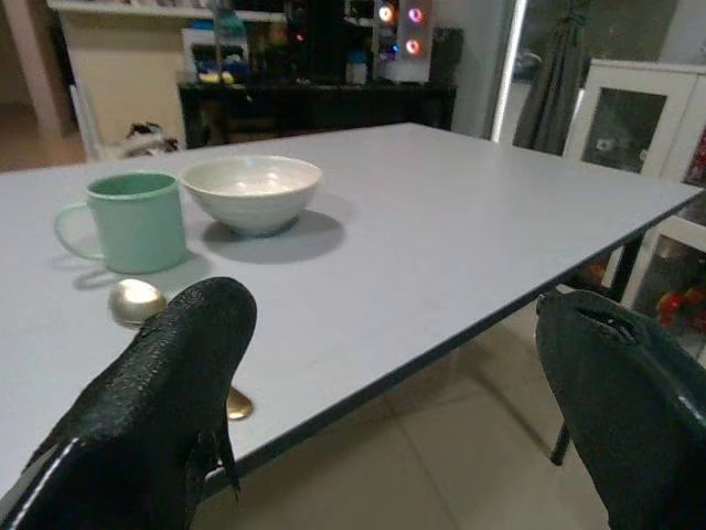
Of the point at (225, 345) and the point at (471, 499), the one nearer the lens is the point at (225, 345).
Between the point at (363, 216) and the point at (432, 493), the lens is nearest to the point at (363, 216).
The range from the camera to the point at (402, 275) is 42.7 cm.
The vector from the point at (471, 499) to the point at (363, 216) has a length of 66.5 cm.
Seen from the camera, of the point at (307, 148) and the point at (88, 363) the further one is the point at (307, 148).
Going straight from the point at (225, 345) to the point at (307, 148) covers 83.1 cm.
